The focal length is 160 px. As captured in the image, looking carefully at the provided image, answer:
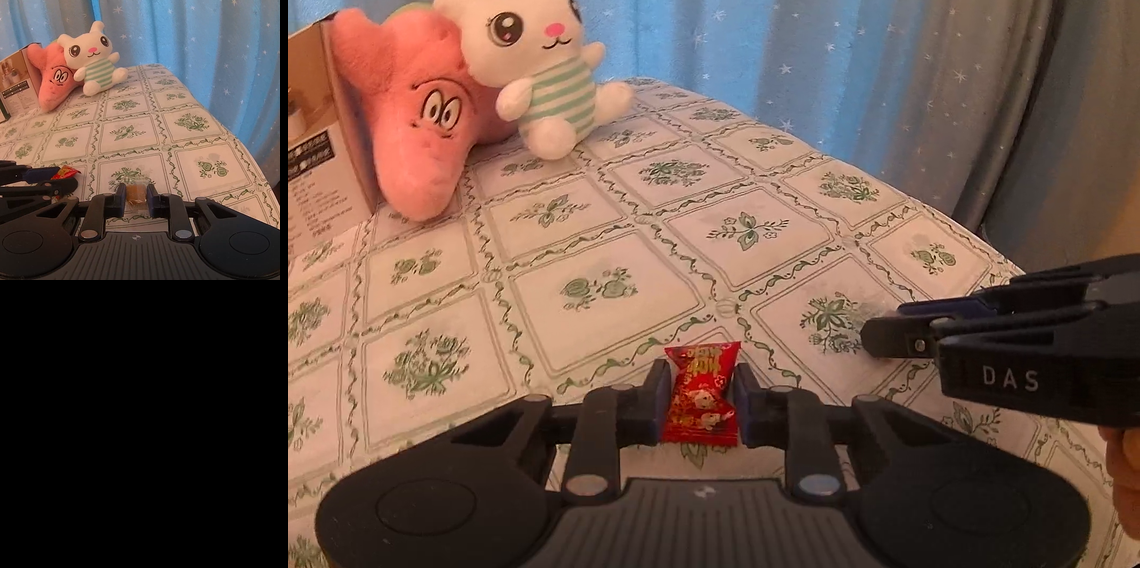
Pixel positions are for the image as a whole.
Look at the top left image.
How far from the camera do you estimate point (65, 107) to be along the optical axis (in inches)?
13.52

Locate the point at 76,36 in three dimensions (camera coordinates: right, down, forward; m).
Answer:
(-0.216, -0.360, 0.441)

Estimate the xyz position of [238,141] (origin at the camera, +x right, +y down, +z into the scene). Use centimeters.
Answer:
(14.7, 0.0, 20.7)

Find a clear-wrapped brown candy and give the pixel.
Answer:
[136, 191]

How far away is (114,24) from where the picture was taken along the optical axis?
427mm

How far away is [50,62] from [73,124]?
211 millimetres

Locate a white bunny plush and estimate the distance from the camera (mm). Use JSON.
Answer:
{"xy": [91, 58], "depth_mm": 316}

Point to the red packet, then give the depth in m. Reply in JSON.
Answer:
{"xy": [65, 172], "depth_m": 0.183}

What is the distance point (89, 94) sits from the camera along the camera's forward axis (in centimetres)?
33.9

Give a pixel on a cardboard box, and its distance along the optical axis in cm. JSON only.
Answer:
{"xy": [12, 79], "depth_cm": 32.0}

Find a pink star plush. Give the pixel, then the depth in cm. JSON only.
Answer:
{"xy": [52, 79], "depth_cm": 34.1}

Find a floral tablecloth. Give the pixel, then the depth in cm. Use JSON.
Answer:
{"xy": [127, 131], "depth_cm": 24.5}

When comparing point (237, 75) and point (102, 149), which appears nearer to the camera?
point (102, 149)

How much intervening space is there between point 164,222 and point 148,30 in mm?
541

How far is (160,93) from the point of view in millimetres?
328

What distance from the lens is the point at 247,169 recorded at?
6.68 inches

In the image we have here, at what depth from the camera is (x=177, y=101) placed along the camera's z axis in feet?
0.961

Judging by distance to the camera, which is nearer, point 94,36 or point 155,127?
point 155,127

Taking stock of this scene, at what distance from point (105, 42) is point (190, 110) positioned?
0.251 m

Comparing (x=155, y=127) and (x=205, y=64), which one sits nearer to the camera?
(x=155, y=127)

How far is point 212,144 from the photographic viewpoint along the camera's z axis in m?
0.206

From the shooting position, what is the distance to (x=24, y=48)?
29.0 cm

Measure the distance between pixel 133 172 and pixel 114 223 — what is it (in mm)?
65
